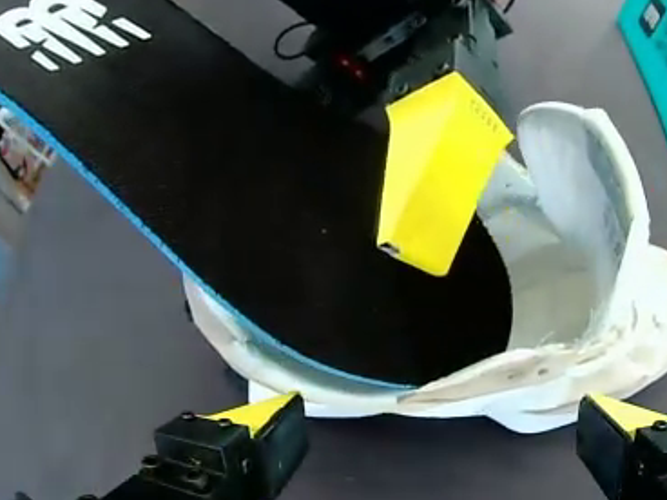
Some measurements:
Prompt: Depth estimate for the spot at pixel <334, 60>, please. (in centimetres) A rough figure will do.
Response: 14 centimetres

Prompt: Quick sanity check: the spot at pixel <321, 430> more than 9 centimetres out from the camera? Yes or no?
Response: yes

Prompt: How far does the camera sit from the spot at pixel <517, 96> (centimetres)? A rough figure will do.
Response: 31 centimetres

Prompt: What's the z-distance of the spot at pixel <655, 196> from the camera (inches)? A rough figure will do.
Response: 10 inches

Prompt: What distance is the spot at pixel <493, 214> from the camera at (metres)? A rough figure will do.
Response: 0.15 metres

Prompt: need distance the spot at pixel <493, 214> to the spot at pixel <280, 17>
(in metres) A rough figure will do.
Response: 0.38 metres

